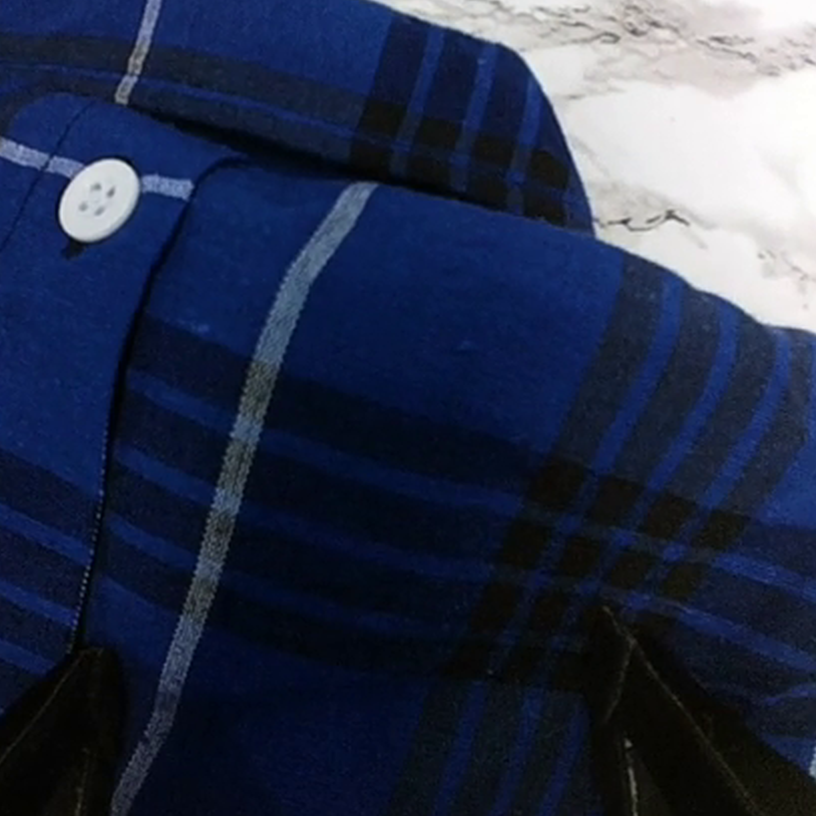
### If you read the photo like a line of Hebrew text, does the white button at (99,203) come before or after the middle?
after

### With x increasing rightward, is the step dx from the image centre to the white button at (99,203) positive?
no

